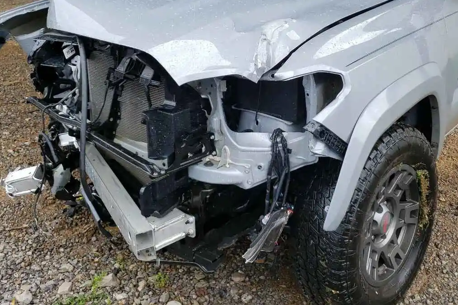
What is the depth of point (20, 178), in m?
2.768
